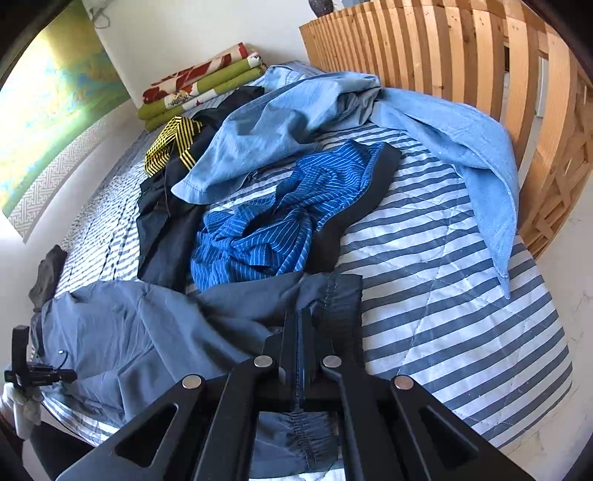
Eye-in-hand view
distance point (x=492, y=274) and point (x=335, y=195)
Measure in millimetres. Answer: Measured point to point, point (x=492, y=274) and point (x=335, y=195) are 179 mm apart.
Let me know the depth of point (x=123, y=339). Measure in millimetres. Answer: The distance between the camera and point (x=123, y=339) comes out to 216 mm.
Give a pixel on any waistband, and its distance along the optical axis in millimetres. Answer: (x=343, y=296), 162 mm
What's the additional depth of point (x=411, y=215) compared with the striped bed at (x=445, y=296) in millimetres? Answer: Subtracting the depth of the striped bed at (x=445, y=296) from that of point (x=411, y=215) gives 55 mm.
